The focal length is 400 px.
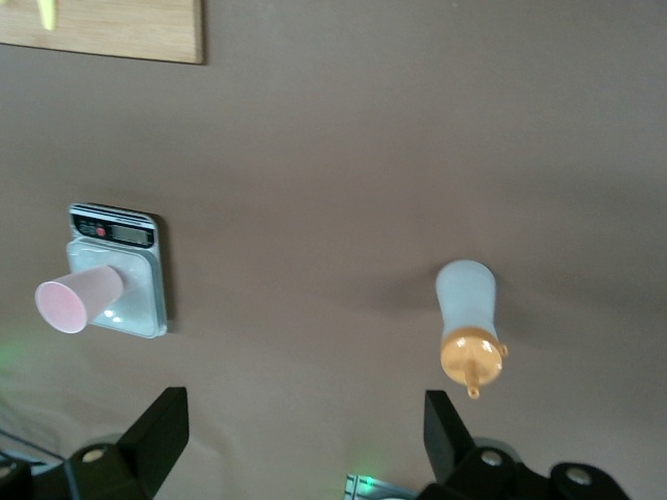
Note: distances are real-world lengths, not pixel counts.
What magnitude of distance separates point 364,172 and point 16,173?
541mm

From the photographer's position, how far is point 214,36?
46.3 centimetres

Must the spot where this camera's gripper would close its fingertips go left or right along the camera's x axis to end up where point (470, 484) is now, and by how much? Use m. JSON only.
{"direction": "right", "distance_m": 0.042}

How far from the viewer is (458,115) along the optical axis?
16.95 inches

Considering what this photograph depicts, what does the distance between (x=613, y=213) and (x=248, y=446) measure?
26.23 inches

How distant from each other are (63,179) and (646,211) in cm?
75.7

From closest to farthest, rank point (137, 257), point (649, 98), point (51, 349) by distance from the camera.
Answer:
point (649, 98)
point (137, 257)
point (51, 349)

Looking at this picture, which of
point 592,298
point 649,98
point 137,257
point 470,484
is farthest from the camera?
point 137,257

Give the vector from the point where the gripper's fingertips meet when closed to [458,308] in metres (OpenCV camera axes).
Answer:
(0.134, -0.002, 0.244)

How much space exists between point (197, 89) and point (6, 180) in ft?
1.241

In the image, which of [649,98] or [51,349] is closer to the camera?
[649,98]

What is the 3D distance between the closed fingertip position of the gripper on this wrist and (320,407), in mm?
514

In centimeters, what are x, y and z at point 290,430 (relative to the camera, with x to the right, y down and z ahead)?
(-7.7, 30.2, 67.8)

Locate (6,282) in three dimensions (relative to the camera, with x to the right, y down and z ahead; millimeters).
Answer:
(-587, 55, 712)

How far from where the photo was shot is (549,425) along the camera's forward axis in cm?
55.0

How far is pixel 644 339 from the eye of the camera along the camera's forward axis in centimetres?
47.2

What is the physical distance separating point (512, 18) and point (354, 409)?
1.798 ft

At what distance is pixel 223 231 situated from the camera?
0.560 m

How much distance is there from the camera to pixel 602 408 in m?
0.521

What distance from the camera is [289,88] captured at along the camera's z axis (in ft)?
1.522

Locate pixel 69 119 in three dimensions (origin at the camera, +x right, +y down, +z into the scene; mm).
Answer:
(-370, -184, 553)

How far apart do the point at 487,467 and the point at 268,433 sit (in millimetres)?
668

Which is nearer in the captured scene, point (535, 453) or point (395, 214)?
point (395, 214)

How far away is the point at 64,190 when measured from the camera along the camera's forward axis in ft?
1.976

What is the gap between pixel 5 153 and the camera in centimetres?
60.4

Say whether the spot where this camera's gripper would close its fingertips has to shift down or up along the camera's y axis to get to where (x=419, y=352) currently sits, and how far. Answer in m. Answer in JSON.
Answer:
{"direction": "down", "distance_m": 0.080}

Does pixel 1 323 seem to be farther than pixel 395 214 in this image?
Yes
